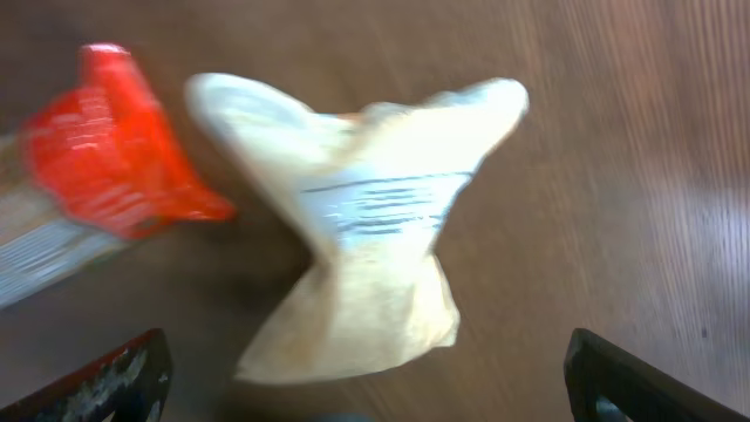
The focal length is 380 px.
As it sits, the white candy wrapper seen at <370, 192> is 7.8 cm tall.
